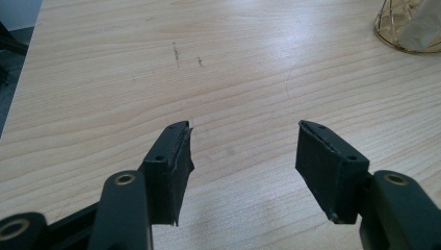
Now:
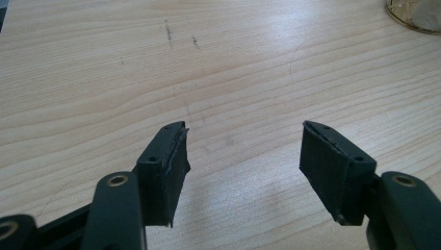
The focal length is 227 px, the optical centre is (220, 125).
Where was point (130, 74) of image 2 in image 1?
[141, 90]
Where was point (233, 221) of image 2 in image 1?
[233, 224]
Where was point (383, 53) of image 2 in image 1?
[372, 72]
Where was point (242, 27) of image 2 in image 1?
[243, 48]
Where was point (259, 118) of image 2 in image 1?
[258, 130]
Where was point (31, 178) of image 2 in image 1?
[51, 183]
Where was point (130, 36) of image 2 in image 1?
[141, 57]
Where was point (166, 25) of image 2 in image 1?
[174, 47]
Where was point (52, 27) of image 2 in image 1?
[72, 49]
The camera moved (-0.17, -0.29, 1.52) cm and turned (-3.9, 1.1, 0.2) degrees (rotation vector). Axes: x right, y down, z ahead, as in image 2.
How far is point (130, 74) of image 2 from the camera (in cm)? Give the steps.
In image 1: (141, 90)
Lens distortion: small
Without the rotation = (141, 90) rotated by (3.9, -1.1, -0.2) degrees = (135, 74)
Parallax in x = 135 - 130 = 5 px, too small to triangulate
Depth ≈ 18.1 cm
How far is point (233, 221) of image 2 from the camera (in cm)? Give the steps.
In image 1: (233, 224)
Lens distortion: small
Without the rotation = (233, 224) rotated by (3.9, -1.1, -0.2) degrees = (229, 206)
Parallax in y = 206 - 221 = -15 px
Pixels from centre = 206 - 125 = 81 px
Depth = (focal length * move down - pixels from centre * move ahead) / parallax = (227 * (-0.29) - 81 * 1.52) / (-15) = (-65.83 - 123.12) / (-15) = -188.95 / (-15) = 12.6 cm
